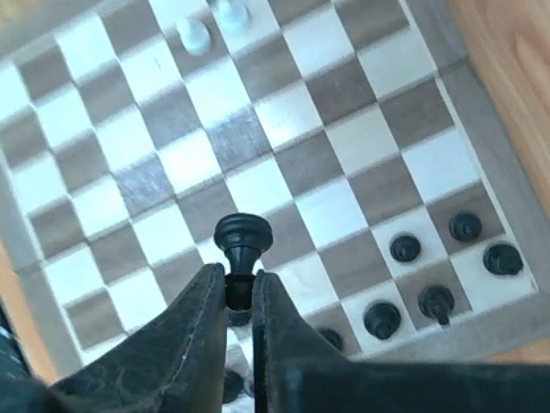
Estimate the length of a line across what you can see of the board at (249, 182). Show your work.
Actual span ≈ 28.4 cm
Edges: (24, 288), (475, 76)
Span in pixels = √((475 − 24)² + (288 − 76)²) = 498 px
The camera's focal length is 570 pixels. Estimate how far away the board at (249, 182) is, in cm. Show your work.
Distance from the camera = focal length × actual span / span in pixels = 570 × 28.4 / 498 = 32.5 cm
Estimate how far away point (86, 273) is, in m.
0.34
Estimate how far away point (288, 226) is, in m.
0.31
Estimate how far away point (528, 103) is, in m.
0.30
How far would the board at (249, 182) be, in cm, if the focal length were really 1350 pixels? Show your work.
Distance from the camera = focal length × actual span / span in pixels = 1350 × 28.4 / 498 = 77.0 cm
